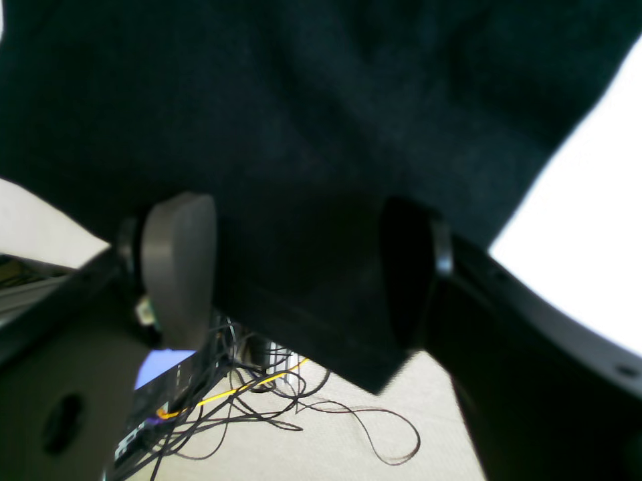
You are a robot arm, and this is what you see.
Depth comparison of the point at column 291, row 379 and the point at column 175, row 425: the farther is the point at column 291, row 379.
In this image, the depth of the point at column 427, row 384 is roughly 856 millimetres.
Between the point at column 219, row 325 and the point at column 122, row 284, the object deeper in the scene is the point at column 219, row 325.
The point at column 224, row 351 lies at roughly 906 millimetres from the camera.
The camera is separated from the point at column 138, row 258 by 78 millimetres.
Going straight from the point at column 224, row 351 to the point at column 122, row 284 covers 894 millimetres.
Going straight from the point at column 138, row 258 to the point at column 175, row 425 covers 789 millimetres.
